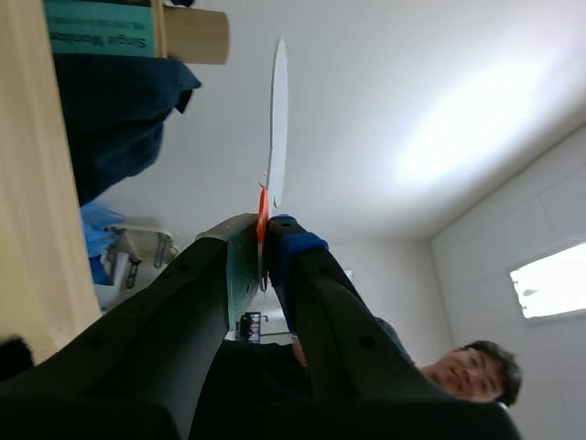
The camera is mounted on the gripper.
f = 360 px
Give me the range from the camera to point (560, 192).

Roughly 1.6 metres.

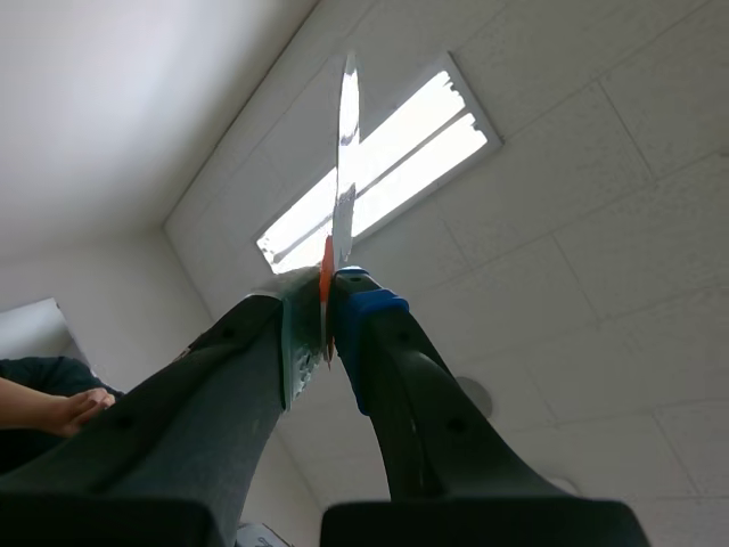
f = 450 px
Give me the range from the camera to point (113, 21).

Roughly 1.1 metres.

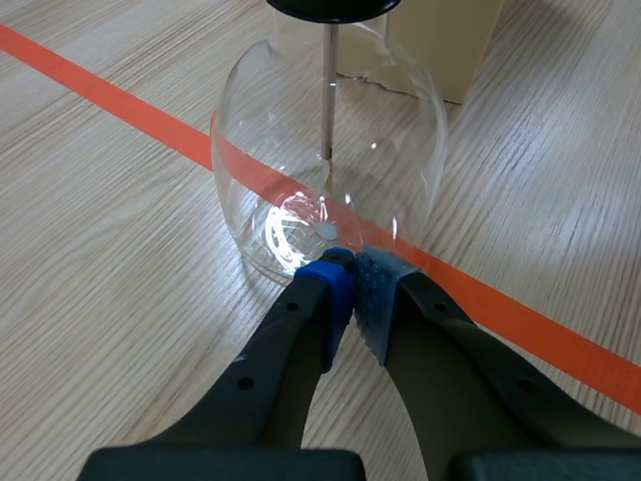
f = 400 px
Give me the range from the camera to point (35, 205).

Roughly 0.2 metres.

